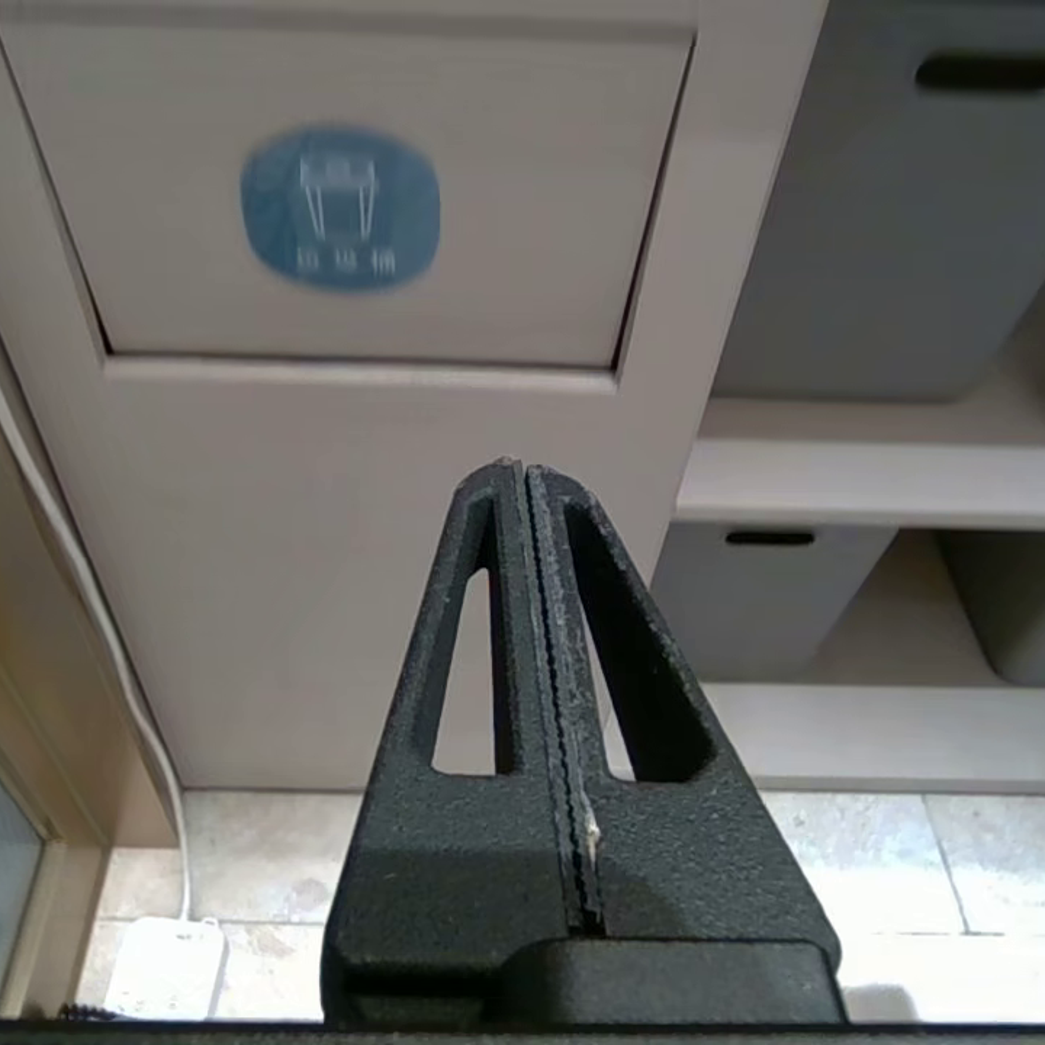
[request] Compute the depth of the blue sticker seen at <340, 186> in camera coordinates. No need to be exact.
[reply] Around 48 centimeters
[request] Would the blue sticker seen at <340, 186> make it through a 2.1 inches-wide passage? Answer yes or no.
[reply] No
